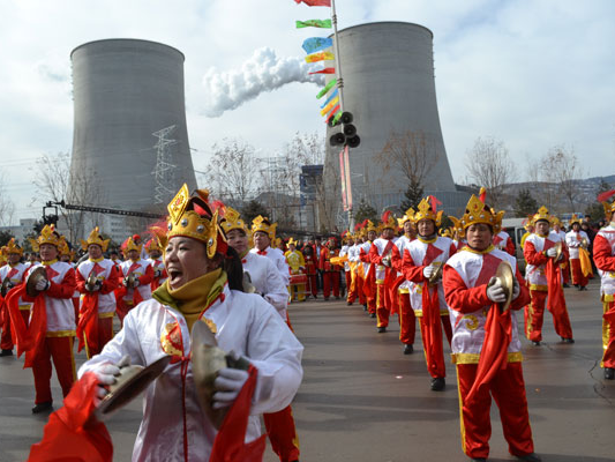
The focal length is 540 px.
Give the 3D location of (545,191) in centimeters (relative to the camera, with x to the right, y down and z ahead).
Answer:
(1666, -279, 3759)

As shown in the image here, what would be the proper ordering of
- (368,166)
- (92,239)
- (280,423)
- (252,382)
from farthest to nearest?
1. (368,166)
2. (92,239)
3. (280,423)
4. (252,382)

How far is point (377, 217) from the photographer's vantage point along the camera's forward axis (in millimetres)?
33686

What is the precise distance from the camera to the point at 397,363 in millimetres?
7881

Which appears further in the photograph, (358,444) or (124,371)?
(358,444)

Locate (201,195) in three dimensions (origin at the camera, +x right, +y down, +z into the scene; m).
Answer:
(-0.54, -0.18, 2.74)

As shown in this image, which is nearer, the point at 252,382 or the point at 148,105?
the point at 252,382

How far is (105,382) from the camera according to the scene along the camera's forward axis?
191cm

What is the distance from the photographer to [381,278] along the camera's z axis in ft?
38.8

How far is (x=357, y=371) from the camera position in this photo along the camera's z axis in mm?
7553

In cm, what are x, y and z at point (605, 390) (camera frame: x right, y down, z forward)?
(322, 173, 580)

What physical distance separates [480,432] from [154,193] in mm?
38599

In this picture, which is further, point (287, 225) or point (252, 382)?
point (287, 225)

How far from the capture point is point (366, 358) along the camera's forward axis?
27.5 feet

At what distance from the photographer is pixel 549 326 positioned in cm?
1032

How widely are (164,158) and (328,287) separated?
23937 mm

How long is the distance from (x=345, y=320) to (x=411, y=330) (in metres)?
4.79

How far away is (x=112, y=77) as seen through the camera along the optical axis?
39.2 m

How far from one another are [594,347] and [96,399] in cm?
814

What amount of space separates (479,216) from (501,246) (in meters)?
8.70

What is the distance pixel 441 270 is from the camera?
636cm

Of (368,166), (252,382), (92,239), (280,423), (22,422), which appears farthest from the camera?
(368,166)

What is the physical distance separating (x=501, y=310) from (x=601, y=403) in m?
2.49
